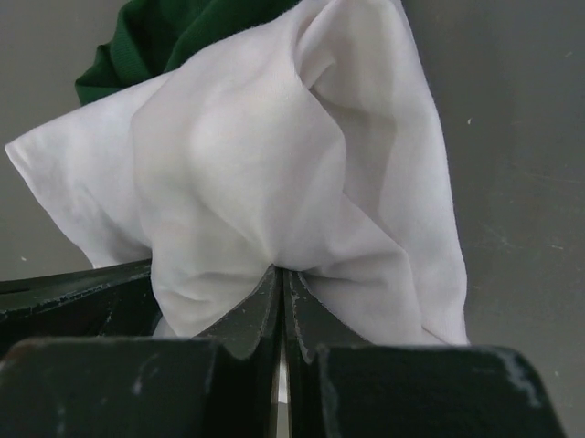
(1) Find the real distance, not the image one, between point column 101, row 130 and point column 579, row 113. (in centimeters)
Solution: 18.7 cm.
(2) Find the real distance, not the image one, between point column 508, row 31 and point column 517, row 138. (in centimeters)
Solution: 3.8 cm.
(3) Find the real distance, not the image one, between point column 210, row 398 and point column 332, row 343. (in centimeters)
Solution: 4.5 cm.
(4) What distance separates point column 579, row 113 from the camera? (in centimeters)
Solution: 12.6 cm.
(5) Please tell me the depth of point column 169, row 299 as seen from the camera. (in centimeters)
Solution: 14.5 cm.
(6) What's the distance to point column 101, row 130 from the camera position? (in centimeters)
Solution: 15.4 cm.
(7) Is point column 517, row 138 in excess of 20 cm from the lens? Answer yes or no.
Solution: No.
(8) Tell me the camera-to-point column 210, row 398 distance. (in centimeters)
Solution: 3.0 cm.
